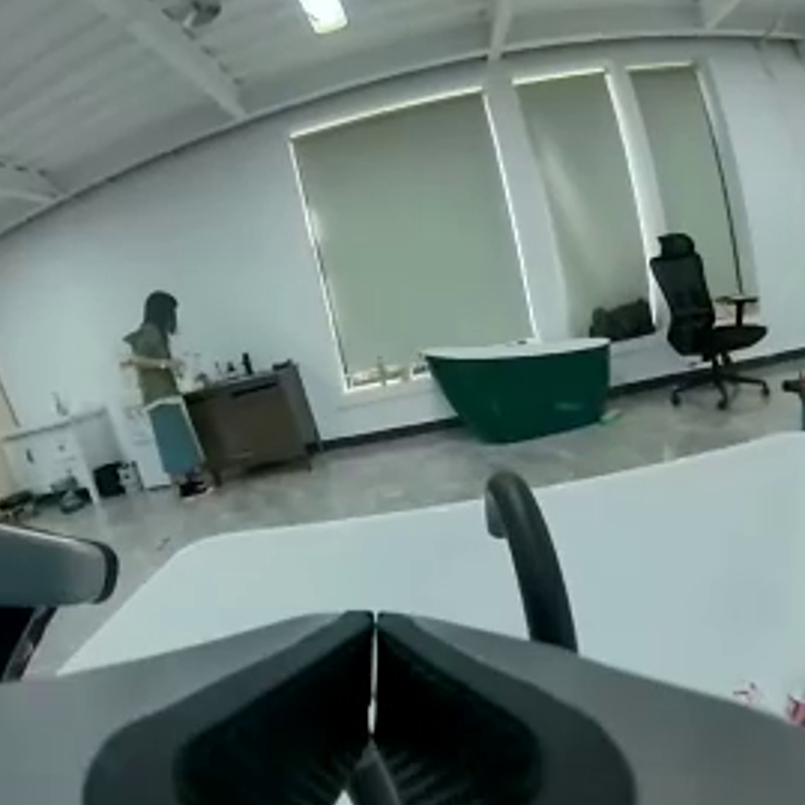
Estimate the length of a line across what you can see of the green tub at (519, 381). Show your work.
True size ≈ 108.0 cm
Opposite edges: (446, 397), (607, 387)
Size in pixels = sqrt((607 - 446)^2 + (397 - 387)^2) = 161 px
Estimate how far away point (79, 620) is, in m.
1.875
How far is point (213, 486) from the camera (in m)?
3.322
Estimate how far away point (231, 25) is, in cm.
217.3
